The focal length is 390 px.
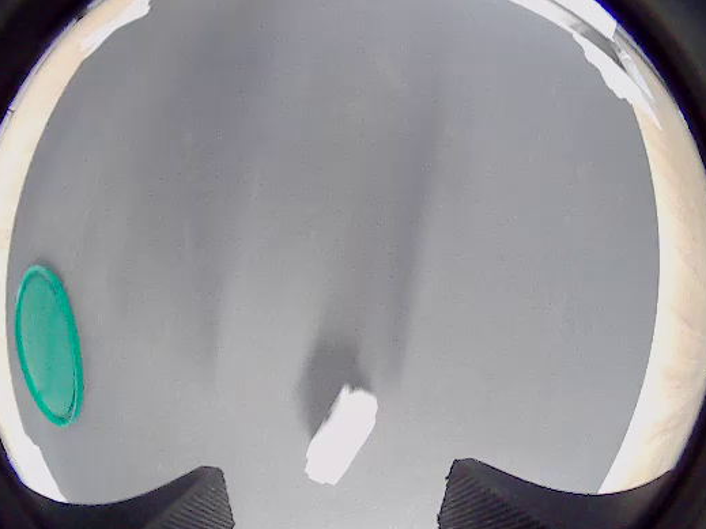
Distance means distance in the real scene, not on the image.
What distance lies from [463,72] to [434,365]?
0.113m

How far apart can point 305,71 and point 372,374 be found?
0.113 metres

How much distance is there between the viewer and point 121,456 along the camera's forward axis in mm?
116

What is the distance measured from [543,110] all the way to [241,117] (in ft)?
0.403

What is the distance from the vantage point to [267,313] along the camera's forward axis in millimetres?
121

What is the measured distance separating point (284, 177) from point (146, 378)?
3.59 inches

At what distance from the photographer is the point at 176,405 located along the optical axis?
0.389 feet

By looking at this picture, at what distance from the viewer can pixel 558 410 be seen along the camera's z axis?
11.7cm

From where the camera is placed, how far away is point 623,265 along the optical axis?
122 millimetres

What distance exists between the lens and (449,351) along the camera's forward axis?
12.0 cm

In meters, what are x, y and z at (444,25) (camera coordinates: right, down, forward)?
(0.042, -0.112, 0.131)

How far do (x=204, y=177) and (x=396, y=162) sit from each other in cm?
6.7

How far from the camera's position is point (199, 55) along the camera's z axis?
5.17 inches

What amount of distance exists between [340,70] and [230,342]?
4.22 inches

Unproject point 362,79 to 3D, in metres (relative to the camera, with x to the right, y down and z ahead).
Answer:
(0.004, -0.070, 0.128)

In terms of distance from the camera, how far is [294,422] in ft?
0.388

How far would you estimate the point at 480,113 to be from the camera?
12.7cm

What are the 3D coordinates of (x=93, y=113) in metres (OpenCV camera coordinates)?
(-0.140, -0.086, 0.131)
